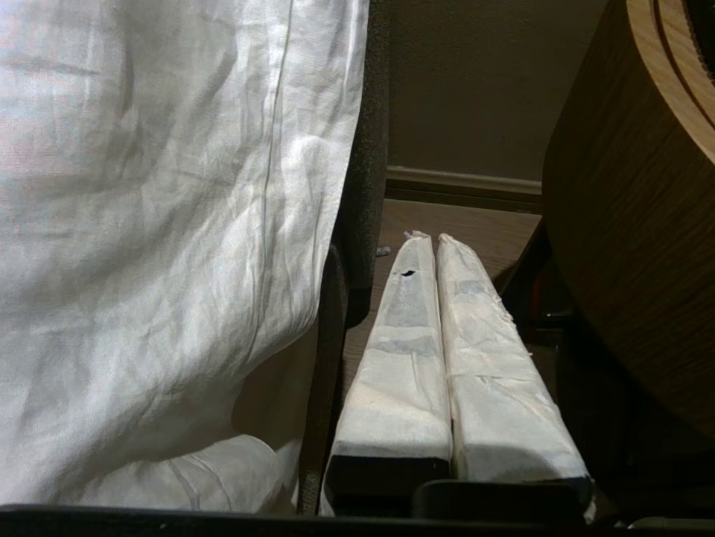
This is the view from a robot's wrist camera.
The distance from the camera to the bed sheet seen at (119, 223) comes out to 6.1in.
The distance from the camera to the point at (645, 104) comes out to 8.6in.
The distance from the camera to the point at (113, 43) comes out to 6.0in.
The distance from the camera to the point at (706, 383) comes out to 9.8in.
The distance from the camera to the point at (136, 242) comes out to 6.3in.
